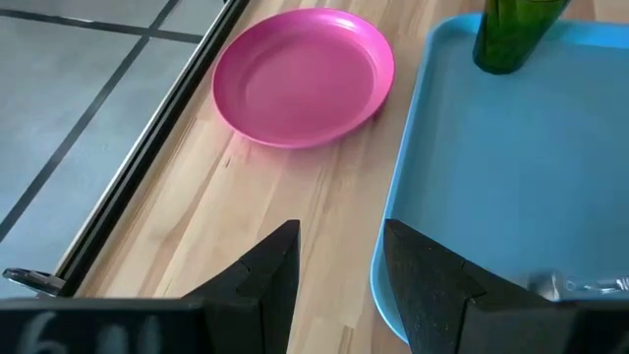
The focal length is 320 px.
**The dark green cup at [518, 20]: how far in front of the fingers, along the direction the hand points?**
29.8 centimeters

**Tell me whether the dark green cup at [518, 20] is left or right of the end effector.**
right

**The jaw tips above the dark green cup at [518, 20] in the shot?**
no

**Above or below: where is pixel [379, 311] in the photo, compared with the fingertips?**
below

